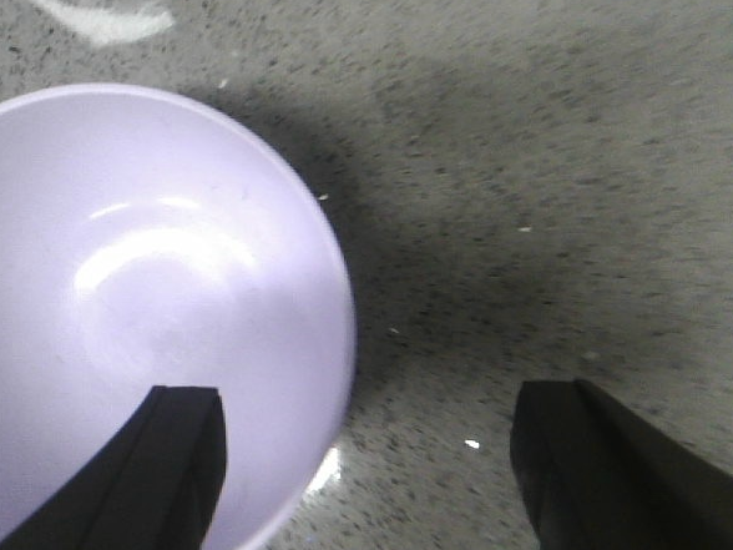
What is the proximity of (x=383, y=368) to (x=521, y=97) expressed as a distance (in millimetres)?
107

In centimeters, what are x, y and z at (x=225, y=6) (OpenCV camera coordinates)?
(-5.0, -9.5, 21.8)

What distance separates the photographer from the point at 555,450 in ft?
0.302

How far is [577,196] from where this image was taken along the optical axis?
215 mm

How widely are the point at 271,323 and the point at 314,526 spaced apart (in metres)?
0.072

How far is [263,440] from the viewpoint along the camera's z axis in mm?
179

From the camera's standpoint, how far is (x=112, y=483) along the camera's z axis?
8.2 cm

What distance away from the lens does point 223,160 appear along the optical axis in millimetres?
174

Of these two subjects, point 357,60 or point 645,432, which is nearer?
point 645,432

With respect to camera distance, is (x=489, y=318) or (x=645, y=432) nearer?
(x=645, y=432)

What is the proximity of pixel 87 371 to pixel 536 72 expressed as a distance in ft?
0.592

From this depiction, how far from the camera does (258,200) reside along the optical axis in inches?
7.04

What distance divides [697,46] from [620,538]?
0.203 m

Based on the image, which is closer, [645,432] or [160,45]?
[645,432]

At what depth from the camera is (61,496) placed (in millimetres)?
78

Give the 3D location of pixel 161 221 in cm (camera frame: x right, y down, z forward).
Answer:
(-6.4, -1.7, 19.4)

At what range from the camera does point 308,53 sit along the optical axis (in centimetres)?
21.7

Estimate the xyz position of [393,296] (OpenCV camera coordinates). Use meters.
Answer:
(0.009, 0.007, 0.213)

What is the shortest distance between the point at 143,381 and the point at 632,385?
0.161 m

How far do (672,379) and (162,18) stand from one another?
8.51 inches

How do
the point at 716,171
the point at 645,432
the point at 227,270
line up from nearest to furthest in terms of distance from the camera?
the point at 645,432, the point at 227,270, the point at 716,171

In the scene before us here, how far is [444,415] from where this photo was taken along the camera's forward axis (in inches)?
8.28

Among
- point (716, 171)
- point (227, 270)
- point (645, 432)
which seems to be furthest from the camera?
point (716, 171)
